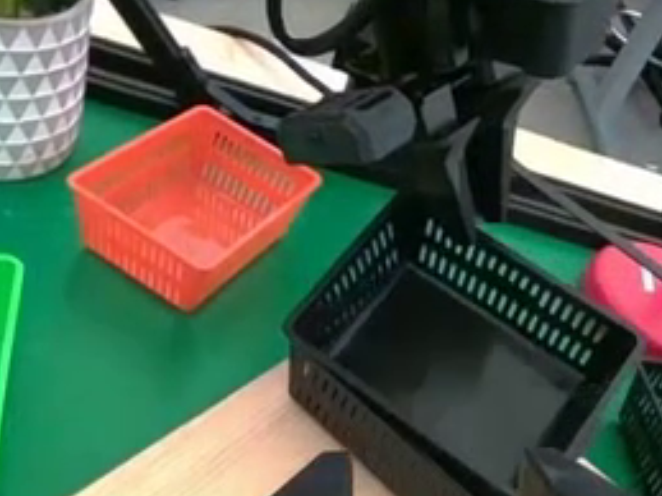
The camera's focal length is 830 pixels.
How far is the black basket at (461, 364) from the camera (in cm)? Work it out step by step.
Physical size ≈ 14.7 cm
Edges: (365, 464), (535, 270)
Size in the image = √((535 - 365)² + (464 - 270)²) = 258 px
Distance from the camera = focal length × physical size / size in the image = 830 × 14.7 / 258 = 47.3 cm
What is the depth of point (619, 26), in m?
3.42
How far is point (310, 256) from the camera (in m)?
0.62
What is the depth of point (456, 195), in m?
0.40
